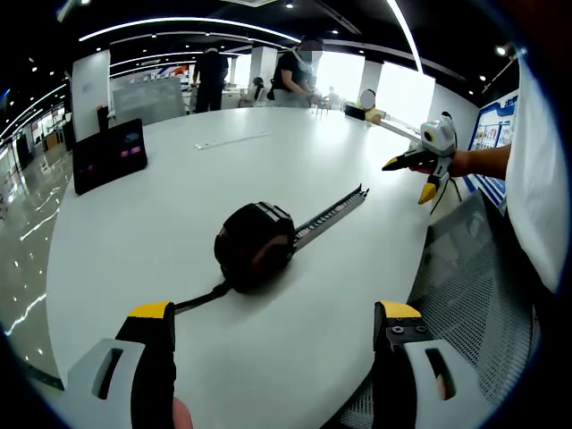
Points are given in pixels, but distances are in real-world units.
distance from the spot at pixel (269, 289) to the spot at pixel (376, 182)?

0.436 m

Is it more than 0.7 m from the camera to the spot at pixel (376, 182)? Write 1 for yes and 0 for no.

0

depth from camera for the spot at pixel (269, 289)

0.211 m

